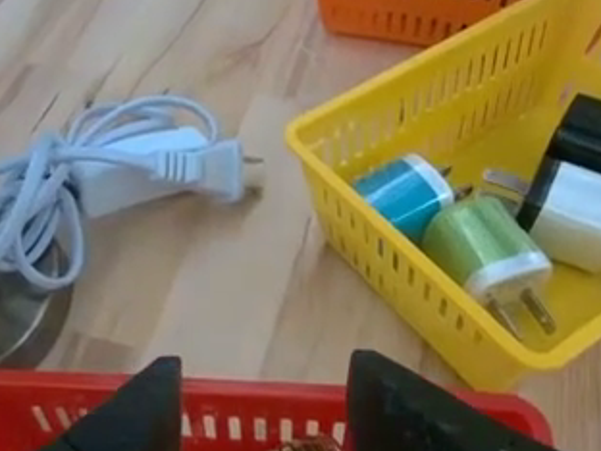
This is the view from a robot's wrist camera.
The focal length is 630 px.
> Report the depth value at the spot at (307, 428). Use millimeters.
That's 163 mm.
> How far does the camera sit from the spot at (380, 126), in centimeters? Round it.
25 cm, roughly.
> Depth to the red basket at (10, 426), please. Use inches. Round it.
Roughly 6 in from the viewpoint.
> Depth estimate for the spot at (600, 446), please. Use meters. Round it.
Looks like 0.21 m.
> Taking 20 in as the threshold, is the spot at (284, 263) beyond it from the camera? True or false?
false
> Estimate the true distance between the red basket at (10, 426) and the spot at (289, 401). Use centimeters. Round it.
I get 8 cm.
